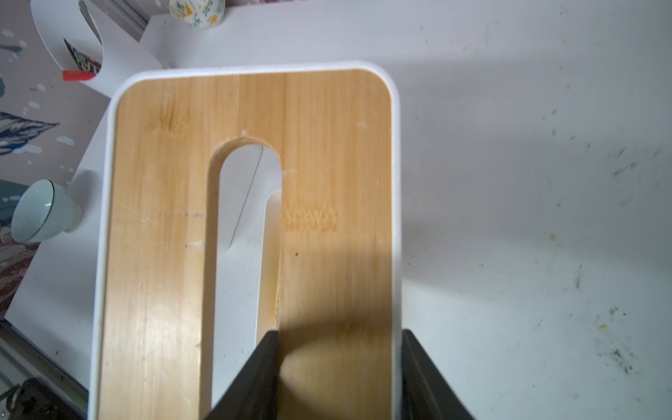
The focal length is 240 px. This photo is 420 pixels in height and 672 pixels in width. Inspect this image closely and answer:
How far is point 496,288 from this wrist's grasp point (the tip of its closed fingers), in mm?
227

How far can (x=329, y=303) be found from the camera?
8.0 cm

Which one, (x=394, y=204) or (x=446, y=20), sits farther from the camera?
(x=446, y=20)

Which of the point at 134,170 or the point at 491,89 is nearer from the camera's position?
the point at 134,170

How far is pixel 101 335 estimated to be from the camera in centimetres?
8.9

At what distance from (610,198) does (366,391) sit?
32.2 cm

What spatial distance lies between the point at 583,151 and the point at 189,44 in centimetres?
70.1

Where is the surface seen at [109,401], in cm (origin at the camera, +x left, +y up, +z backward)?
(8.5, -6.7, -8.8)

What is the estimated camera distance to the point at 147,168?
0.310 ft

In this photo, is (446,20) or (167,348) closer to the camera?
(167,348)

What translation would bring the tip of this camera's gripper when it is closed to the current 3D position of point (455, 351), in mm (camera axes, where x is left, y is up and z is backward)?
(-122, -88, -147)

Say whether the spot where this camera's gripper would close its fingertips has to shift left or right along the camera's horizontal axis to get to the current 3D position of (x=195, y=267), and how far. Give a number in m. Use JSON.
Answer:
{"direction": "left", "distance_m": 0.055}

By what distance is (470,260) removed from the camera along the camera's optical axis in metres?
0.26

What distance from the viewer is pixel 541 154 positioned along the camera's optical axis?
266 mm

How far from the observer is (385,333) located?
0.248ft

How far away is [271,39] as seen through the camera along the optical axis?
0.44m

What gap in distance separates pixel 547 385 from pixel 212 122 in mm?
330

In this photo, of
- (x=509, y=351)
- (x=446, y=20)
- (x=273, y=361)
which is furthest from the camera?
(x=446, y=20)

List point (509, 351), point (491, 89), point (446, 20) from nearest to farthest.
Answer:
point (509, 351) → point (491, 89) → point (446, 20)

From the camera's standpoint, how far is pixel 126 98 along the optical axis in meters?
0.10

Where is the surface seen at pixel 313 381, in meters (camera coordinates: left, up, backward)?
(0.008, -0.052, -0.076)

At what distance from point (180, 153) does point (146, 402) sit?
0.293 feet

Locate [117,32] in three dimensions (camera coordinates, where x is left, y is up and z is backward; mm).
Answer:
(359, 269, -384)

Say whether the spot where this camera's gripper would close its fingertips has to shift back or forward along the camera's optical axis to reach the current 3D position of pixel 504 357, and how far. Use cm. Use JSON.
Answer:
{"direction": "forward", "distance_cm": 13.5}

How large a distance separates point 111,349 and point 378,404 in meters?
0.10

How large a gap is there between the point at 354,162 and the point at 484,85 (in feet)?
1.03

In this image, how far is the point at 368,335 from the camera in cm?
7.6
